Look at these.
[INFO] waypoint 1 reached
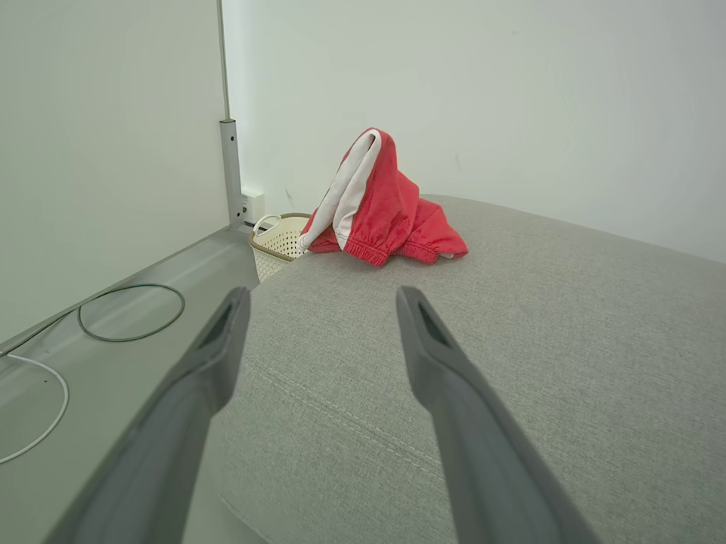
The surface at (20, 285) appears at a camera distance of fifty-six centimetres.
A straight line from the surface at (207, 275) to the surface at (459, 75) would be seventy-three centimetres long.
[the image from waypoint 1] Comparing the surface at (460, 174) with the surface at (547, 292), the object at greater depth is the surface at (460, 174).
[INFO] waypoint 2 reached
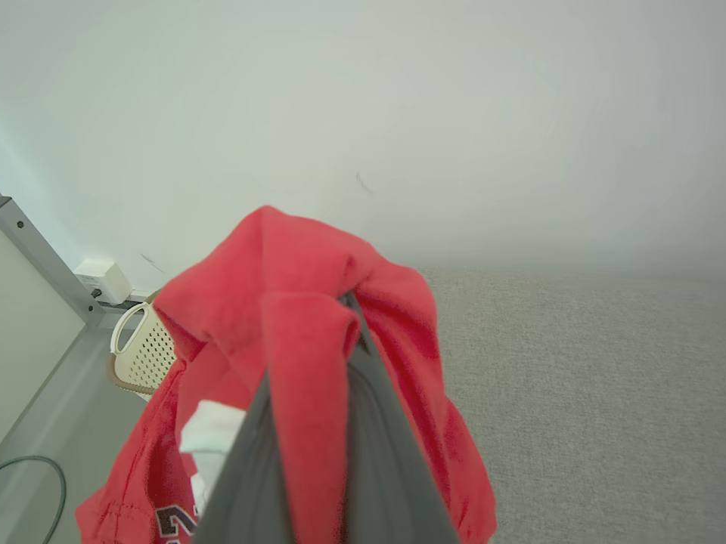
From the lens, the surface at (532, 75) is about thirty-three centimetres away.
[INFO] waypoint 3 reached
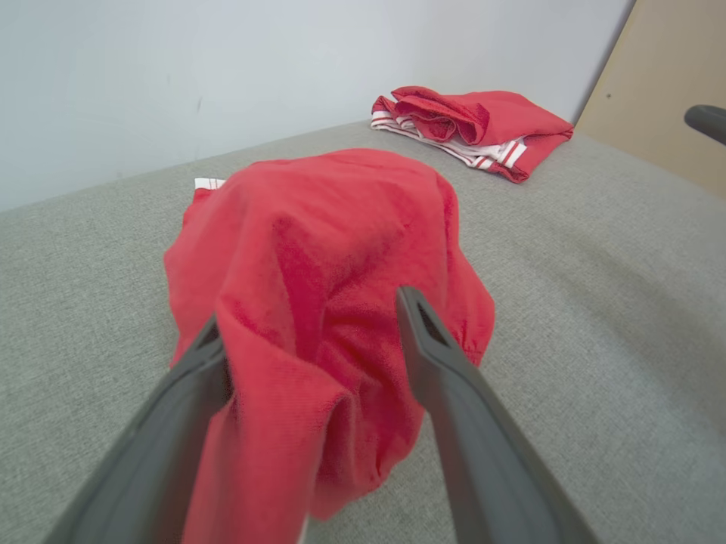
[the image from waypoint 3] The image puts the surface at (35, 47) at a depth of twenty-nine centimetres.
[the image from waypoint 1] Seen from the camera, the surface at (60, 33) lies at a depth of fifty centimetres.
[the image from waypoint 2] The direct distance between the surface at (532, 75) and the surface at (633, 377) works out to twenty-five centimetres.
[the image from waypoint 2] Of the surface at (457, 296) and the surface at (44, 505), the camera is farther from the surface at (44, 505).
